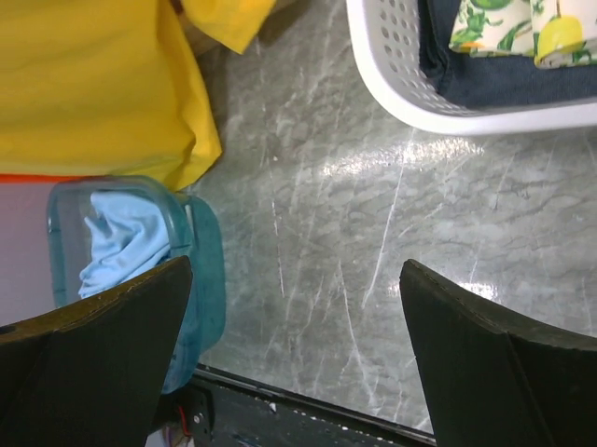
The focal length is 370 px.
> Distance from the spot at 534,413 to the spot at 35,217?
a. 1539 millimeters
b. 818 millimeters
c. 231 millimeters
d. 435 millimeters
b.
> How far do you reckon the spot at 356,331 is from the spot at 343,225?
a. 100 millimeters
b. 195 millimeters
a.
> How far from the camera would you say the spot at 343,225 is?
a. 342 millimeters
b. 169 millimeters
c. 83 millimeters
a.
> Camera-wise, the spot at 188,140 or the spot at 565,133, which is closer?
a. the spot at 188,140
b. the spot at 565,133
b.
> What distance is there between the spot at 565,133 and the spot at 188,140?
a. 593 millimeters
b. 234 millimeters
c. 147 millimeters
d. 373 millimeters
d.
